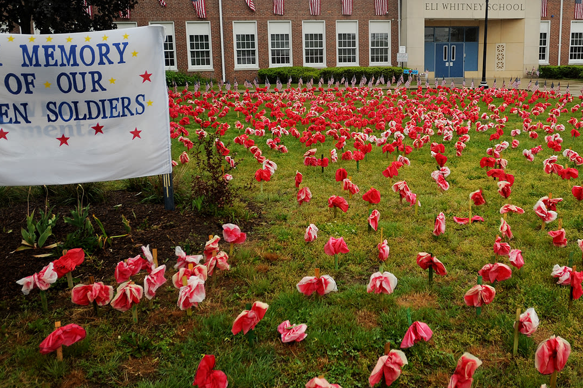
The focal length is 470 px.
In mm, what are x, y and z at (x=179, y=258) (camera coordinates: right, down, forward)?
(-744, 433, 3334)

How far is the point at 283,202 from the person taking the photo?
5.52 m

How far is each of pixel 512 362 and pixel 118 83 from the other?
3933 mm

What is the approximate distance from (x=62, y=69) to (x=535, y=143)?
7.34 metres

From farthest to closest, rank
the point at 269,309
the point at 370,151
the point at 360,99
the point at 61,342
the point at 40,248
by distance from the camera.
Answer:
1. the point at 360,99
2. the point at 370,151
3. the point at 40,248
4. the point at 269,309
5. the point at 61,342

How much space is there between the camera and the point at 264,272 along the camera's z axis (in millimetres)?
3818

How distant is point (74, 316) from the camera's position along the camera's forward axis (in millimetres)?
3338

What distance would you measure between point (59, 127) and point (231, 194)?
5.66ft

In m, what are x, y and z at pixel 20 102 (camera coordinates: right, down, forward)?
(-2.37, -0.83, 4.36)

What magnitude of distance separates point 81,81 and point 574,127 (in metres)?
7.62

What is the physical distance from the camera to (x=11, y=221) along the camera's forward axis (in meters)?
4.72

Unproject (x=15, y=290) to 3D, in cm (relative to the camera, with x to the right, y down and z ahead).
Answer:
(-195, 67, 366)

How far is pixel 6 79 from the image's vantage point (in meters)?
4.33

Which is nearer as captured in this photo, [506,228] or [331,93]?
[506,228]

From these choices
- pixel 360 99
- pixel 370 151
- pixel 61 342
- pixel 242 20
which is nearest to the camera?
pixel 61 342

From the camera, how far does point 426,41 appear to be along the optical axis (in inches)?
1166

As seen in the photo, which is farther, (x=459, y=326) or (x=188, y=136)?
(x=188, y=136)

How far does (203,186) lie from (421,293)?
2.66 metres

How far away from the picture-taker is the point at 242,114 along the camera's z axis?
12252 millimetres

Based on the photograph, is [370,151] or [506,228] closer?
[506,228]

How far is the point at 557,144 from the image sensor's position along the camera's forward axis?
5.75 m

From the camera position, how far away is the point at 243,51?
27383 millimetres

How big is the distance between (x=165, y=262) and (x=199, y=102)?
10088mm
